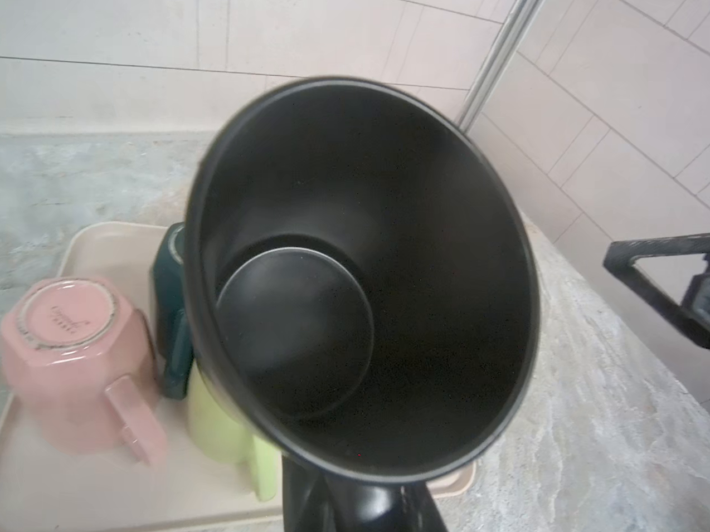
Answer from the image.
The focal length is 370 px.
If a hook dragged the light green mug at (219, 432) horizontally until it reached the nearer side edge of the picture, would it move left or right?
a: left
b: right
a
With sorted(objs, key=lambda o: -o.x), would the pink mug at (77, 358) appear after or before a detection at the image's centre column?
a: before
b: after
b
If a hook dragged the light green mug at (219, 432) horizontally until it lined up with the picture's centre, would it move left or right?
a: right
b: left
a
